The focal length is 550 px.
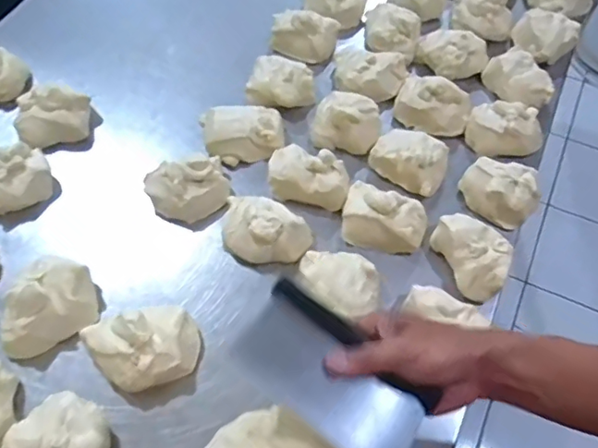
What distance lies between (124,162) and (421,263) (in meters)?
0.446

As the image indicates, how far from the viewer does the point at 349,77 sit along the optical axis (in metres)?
0.819

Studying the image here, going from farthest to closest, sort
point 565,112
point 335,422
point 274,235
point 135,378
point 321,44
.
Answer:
point 565,112 → point 321,44 → point 274,235 → point 135,378 → point 335,422

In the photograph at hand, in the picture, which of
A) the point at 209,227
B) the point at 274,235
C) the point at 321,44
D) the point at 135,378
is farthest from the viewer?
the point at 321,44

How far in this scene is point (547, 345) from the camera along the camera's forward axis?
42.3 centimetres

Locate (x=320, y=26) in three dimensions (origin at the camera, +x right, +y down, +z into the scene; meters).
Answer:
(0.034, -0.319, 0.879)

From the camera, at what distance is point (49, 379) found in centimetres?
62.2

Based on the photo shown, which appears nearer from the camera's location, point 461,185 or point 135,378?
point 135,378

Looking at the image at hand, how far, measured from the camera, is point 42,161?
75.4 centimetres

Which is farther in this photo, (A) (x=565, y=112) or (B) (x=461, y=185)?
(A) (x=565, y=112)

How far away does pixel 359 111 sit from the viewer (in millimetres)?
762

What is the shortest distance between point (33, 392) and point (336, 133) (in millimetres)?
499

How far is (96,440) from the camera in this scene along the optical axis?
1.833 ft

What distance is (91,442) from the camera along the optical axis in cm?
55.5

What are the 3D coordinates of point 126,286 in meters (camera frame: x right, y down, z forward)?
(-0.219, 0.080, 0.698)

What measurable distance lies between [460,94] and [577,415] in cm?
50.2

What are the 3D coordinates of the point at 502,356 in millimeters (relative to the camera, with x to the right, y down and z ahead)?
(158, 103, 423)

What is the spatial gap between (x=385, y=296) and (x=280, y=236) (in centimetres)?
15.2

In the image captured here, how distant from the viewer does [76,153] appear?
79.9 centimetres

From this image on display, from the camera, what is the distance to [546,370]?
0.419 meters

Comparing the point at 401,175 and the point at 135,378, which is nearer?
the point at 135,378

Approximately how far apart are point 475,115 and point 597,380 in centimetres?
46.2

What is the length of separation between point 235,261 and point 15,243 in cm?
28.8
